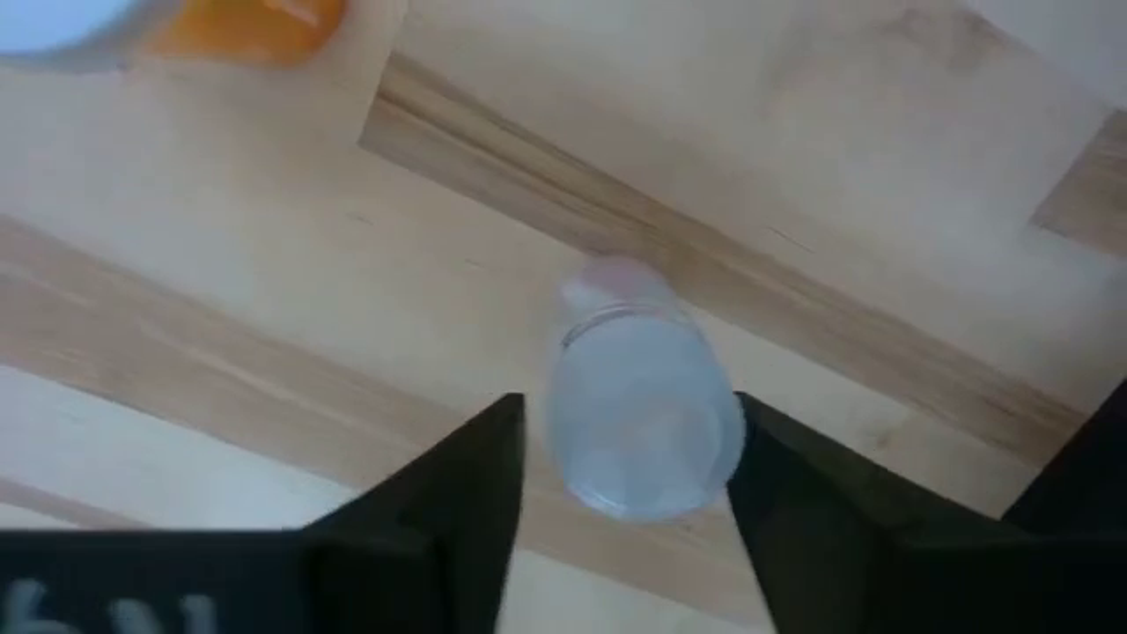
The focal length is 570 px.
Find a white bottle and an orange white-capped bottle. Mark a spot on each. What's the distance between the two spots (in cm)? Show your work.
White bottle: at (643, 405), depth ≈ 9.8 cm
Orange white-capped bottle: at (60, 34), depth ≈ 6.5 cm
Difference across the image ≈ 8.5 cm
Depth difference = 9.8 - 6.5 = 3.3 cm
Total distance = √(difference across the image² + depth difference²) = √(8.5² + 3.3²) = 9.1 cm
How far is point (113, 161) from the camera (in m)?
0.133
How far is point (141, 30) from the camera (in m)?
0.069
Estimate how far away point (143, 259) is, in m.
0.142
